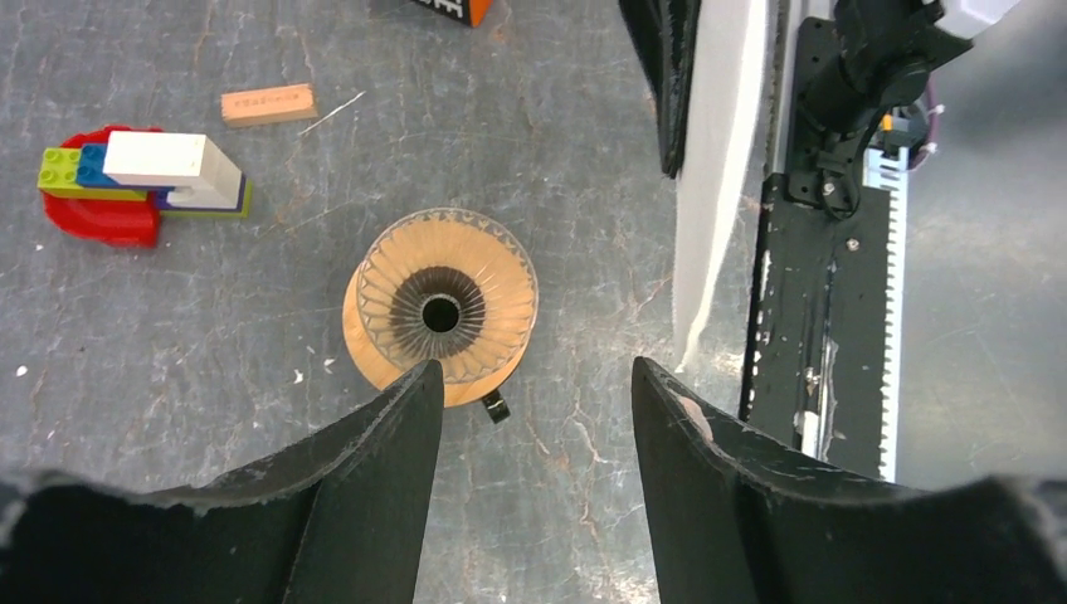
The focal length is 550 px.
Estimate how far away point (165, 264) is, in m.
0.434
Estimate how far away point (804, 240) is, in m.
0.482
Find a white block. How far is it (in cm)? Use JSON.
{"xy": [154, 157], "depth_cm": 37.3}
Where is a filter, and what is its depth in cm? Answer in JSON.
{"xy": [442, 286], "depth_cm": 35.5}
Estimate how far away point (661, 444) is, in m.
0.111
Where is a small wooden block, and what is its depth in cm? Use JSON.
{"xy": [253, 107], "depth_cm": 45.6}
